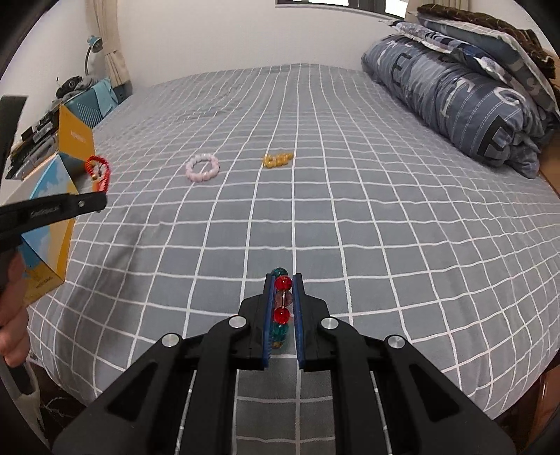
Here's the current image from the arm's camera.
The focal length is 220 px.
Input: Taking depth into account, what's the distance between the spot at pixel x=358, y=307 and the spot at pixel x=425, y=233?
[1] 0.139 m
[2] 0.069 m
[3] 0.098 m
Output: 1
Input: What distance is the spot at pixel x=425, y=233 from the camera at?
[1] 0.144 m
[2] 0.232 m
Output: 2
Input: How much further away from here is the spot at pixel x=404, y=230 than the spot at pixel x=358, y=307?
[1] 0.059 m
[2] 0.084 m
[3] 0.029 m
[4] 0.041 m
Output: 1
Input: Is distance camera to the spot at pixel x=446, y=251 smaller than 0.4 m?
[1] No
[2] Yes
Output: 2
Input: Determine whether the spot at pixel x=130, y=338 is positioned farther from the camera than the spot at pixel x=397, y=279.
[1] No
[2] Yes
Output: 1
Input: what is distance of the spot at pixel x=145, y=239 to the camera
[1] 0.393 m
[2] 0.232 m
Output: 2
